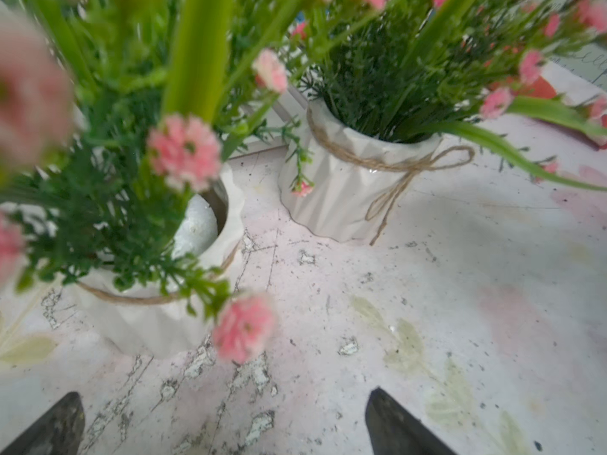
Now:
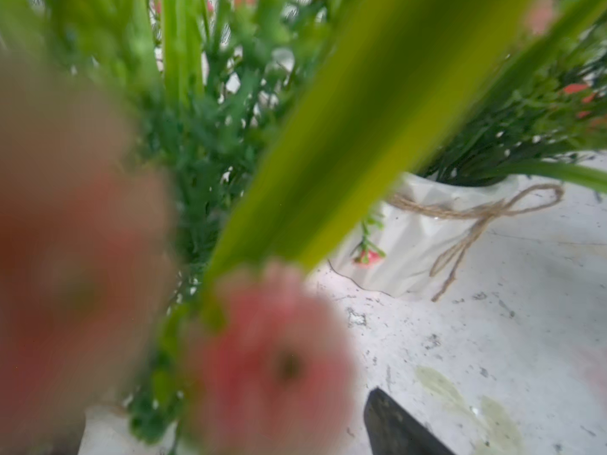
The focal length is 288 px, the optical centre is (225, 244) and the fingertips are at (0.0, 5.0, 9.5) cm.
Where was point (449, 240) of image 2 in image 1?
[382, 190]
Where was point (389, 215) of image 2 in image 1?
[335, 166]
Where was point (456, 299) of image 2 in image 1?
[392, 246]
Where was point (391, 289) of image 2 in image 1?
[338, 235]
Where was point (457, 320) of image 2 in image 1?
[390, 262]
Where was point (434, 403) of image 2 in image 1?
[361, 323]
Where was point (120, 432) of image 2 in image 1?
[102, 342]
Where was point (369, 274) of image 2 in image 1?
[320, 221]
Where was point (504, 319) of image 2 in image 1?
[427, 263]
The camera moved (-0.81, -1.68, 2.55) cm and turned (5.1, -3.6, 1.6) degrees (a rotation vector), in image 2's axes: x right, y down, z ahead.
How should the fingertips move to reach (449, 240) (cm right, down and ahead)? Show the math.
Match in image 1: (382, 190)
Lens distortion: small
Without the rotation = (382, 190) rotated by (-5.1, 3.6, -1.6) degrees = (403, 210)
Shift in x = 403 - 449 = -46 px
Pixels from centre = 403 - 225 = 178 px
Depth = (focal length * move right - pixels from centre * move ahead) / shift = (288 * (-0.81) - 178 * 2.55) / (-46) = (-233.28 - 453.9) / (-46) = -687.18 / (-46) = 14.9 cm
Right of the camera = (x - centre x) * depth / focal length = (449 - 225) * 14.9 / 288 = 11.6 cm
Down from the camera = (y - centre y) * depth / focal length = (240 - 244) * 14.9 / 288 = -0.2 cm
From the fingertips = (right, down, depth) - fingertips = (11.6, -0.2, 14.9) - (0.0, 5.0, 9.5) = (11.6, -5.2, 5.4) cm
Between the fingers? no
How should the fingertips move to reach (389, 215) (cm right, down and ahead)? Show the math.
Match in image 1: (335, 166)
Lens distortion: small
Without the rotation = (335, 166) rotated by (-5.1, 3.6, -1.6) degrees = (352, 188)
Shift in x = 352 - 389 = -37 px
Pixels from centre = 352 - 225 = 127 px
Depth = (focal length * move right - pixels from centre * move ahead) / shift = (288 * (-0.81) - 127 * 2.55) / (-37) = (-233.28 - 323.85) / (-37) = -557.13 / (-37) = 15.1 cm
Right of the camera = (x - centre x) * depth / focal length = (389 - 225) * 15.1 / 288 = 8.6 cm
Down from the camera = (y - centre y) * depth / focal length = (215 - 244) * 15.1 / 288 = -1.5 cm
From the fingertips = (right, down, depth) - fingertips = (8.6, -1.5, 15.1) - (0.0, 5.0, 9.5) = (8.6, -6.5, 5.6) cm
Between the fingers? no
